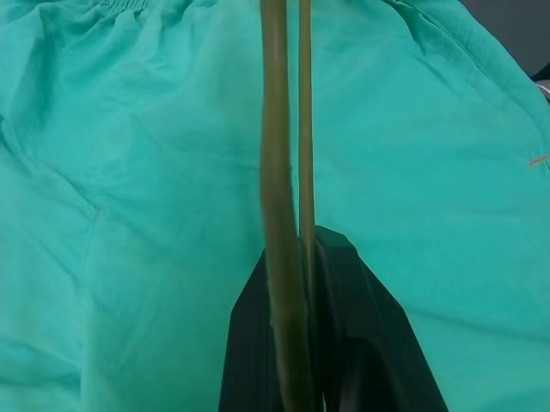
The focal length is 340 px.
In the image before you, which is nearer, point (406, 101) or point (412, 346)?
point (412, 346)

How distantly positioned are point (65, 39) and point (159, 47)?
0.07 m

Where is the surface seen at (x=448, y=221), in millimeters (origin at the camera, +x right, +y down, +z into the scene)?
(78, 6, 152)

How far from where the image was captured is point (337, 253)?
2.96 inches

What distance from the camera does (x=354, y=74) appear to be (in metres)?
0.19

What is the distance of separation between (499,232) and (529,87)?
0.263 ft

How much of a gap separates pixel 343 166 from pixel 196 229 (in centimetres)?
7.5

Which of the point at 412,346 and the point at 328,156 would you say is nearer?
the point at 412,346

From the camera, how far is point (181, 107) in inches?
6.82

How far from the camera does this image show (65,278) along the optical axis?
15.2 cm

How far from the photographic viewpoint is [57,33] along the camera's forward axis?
0.705ft

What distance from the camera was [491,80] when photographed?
0.579ft

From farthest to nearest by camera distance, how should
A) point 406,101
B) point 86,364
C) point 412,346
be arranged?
point 406,101, point 86,364, point 412,346

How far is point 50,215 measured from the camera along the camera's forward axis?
6.43 inches

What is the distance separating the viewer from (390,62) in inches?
7.52

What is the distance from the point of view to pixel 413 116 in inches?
6.91

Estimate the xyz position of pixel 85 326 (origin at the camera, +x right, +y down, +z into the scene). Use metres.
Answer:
(-0.079, 0.050, 0.139)

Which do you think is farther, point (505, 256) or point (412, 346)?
point (505, 256)

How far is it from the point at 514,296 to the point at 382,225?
0.202ft

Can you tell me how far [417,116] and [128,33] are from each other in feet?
0.61

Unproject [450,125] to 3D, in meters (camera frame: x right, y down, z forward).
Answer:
(0.089, -0.042, 0.171)

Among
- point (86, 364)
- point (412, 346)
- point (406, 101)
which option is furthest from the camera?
point (406, 101)

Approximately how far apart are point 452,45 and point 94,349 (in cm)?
23.2
